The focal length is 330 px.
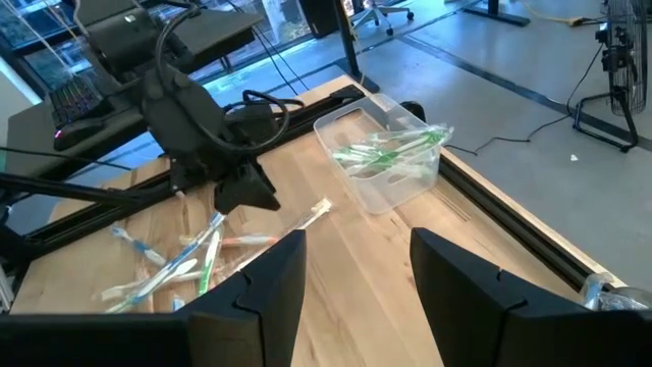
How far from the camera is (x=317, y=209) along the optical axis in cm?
52.7

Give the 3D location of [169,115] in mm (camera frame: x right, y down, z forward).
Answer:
(-143, -60, 287)

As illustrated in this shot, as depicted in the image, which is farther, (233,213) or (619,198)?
(619,198)

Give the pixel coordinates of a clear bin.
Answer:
(382, 167)

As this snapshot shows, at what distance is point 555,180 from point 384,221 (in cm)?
136.8

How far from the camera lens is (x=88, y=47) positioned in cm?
30.5

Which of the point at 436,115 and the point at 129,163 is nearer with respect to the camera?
the point at 129,163

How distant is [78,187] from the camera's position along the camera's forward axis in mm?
601

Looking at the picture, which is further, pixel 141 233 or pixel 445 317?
pixel 141 233

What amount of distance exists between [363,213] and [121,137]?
70.5 cm

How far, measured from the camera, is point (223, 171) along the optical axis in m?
0.369

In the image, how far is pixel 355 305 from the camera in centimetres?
39.4

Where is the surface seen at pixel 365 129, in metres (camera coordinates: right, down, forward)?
(0.063, -0.104, 0.639)

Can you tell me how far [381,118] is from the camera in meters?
0.610

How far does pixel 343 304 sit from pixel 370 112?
0.379 meters

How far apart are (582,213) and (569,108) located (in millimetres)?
754

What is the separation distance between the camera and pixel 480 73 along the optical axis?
2.295 metres

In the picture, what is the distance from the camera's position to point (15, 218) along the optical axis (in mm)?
2345
